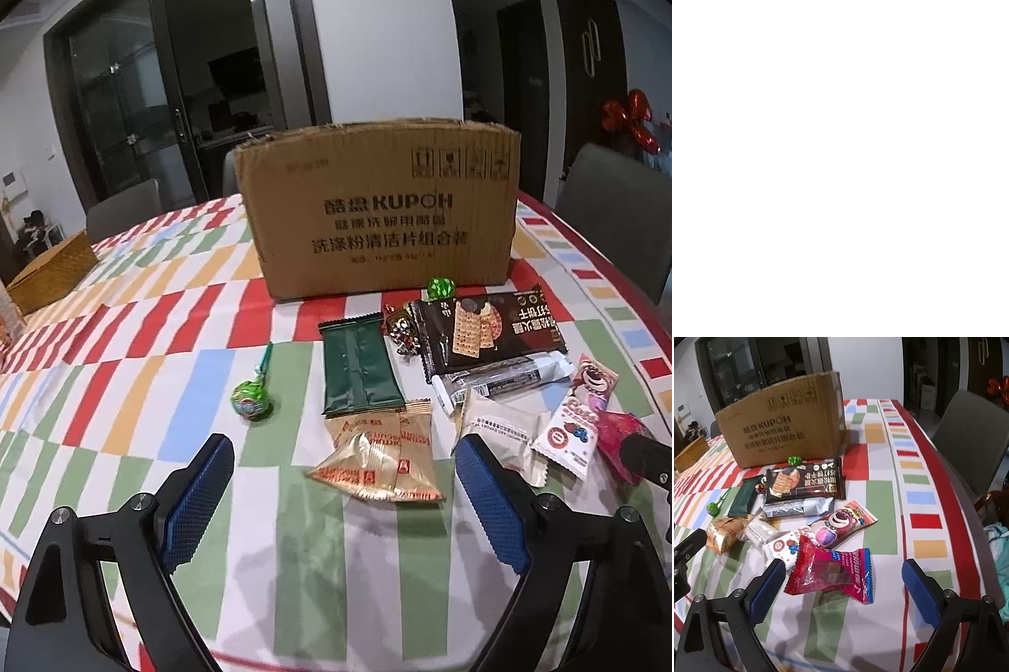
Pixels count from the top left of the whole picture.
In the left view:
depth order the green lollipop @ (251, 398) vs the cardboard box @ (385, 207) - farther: the cardboard box
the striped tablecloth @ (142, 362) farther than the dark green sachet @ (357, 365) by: 0.057 m
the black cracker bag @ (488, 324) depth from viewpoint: 0.216 m
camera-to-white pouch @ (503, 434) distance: 0.149 m
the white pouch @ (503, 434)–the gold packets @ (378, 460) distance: 0.071 m
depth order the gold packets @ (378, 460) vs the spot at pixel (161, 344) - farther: the spot at pixel (161, 344)
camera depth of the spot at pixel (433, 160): 0.208 m
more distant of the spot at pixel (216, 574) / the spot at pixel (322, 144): the spot at pixel (322, 144)
